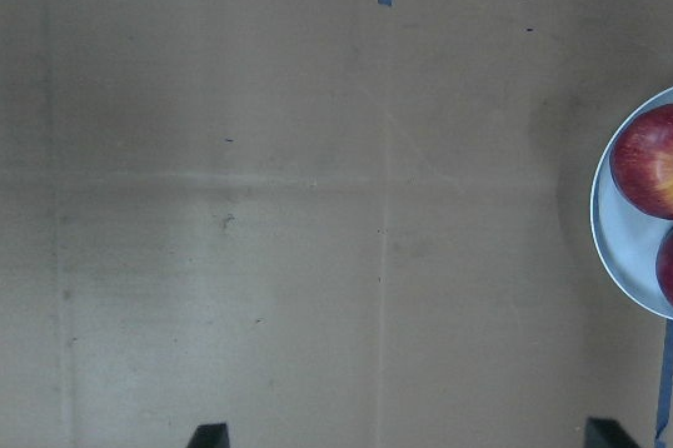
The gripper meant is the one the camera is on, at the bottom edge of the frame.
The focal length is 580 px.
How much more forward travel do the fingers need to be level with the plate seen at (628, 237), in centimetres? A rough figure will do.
The forward distance from the fingertips along the gripper's axis to the plate seen at (628, 237) is 29 cm.
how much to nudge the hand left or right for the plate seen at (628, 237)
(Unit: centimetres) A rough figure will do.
Seen from the wrist camera, the plate seen at (628, 237) is offset from the fingertips by 19 cm right.
